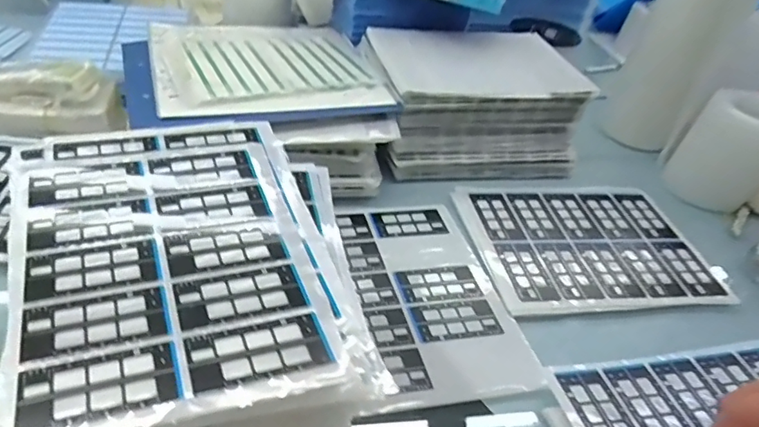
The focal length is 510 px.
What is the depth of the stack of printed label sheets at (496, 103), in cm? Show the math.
Edges: (392, 89), (599, 89)
True size ≈ 29.2 cm
Apparent size = 599 - 392 = 207 px
Distance from the camera = focal length · true size / apparent size = 510 · 29.2 / 207 = 71.9 cm
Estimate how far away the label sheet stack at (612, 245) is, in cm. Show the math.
Edges: (452, 192), (738, 300)
True size ≈ 37.3 cm
Apparent size = √((738 - 452)² + (300 - 192)²) = 306 px
Distance from the camera = focal length · true size / apparent size = 510 · 37.3 / 306 = 62.2 cm
